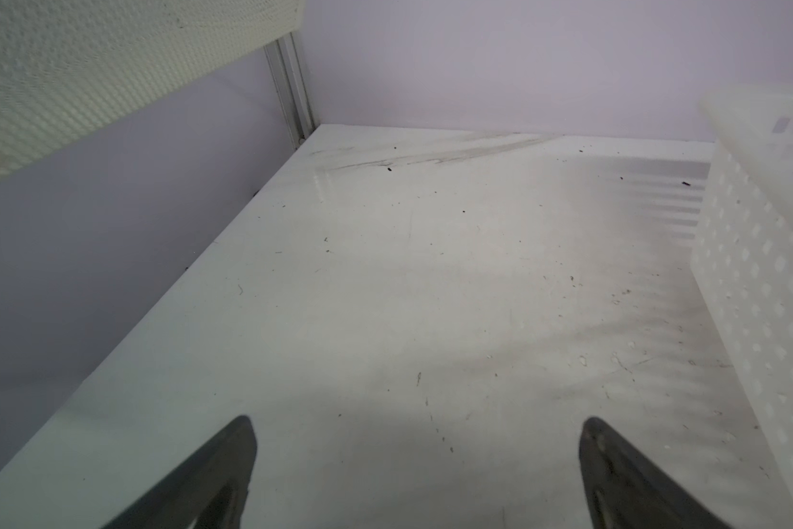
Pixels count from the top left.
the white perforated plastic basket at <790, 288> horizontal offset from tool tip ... 0.154 metres right
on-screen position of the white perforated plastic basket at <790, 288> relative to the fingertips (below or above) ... Above
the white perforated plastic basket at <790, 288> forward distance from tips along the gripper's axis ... 0.050 metres
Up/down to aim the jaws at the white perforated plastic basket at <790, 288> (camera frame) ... Up
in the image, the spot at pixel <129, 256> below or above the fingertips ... Above
